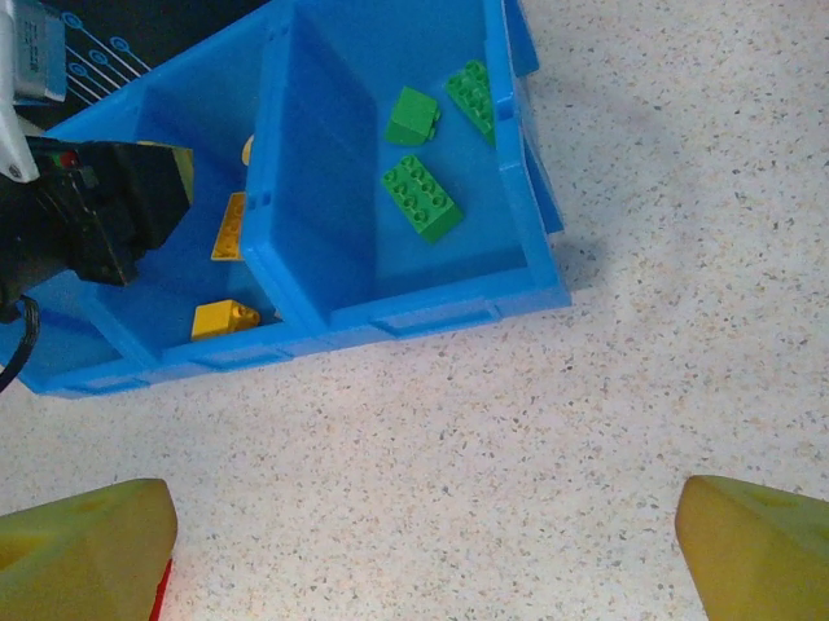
In a copy of this image mirrored left-to-right, is the yellow brick at pixel (220,317) to the left or right of the green brick at pixel (421,199)?
(A) right
(B) left
Answer: (A) right
A box must be placed so both the yellow brick at pixel (220,317) and the green brick at pixel (421,199) are to its right in the image. Which one should it sit just beside, the green brick at pixel (421,199) or the yellow brick at pixel (220,317)?
(A) the green brick
(B) the yellow brick
Answer: (B) the yellow brick
